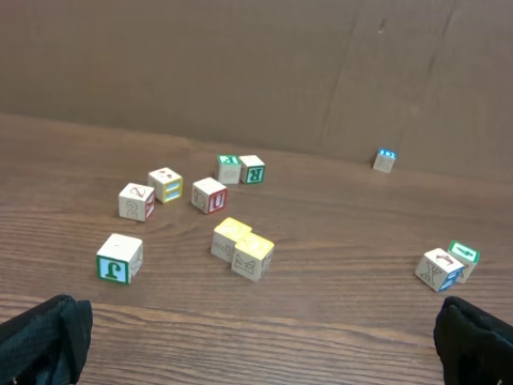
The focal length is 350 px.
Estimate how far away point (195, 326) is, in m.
0.282
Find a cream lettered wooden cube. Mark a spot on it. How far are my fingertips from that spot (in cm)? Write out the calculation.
Where the fingertips would meet: at (246, 316), depth: about 9.5 cm
Cream lettered wooden cube: at (231, 230), depth: about 35.2 cm
Forward = object depth - fingertip depth = 35.2 - 9.5 = 25.7 cm
Right of the fingertips: about -1.8 cm
Down from the fingertips: about 0.4 cm
Straight-line distance = sqrt(forward^2 + right^2 + down^2) = sqrt(25.7^2 + (-1.8)^2 + 0.4^2) = 25.8 cm
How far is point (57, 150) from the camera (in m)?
0.500
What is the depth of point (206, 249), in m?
0.365
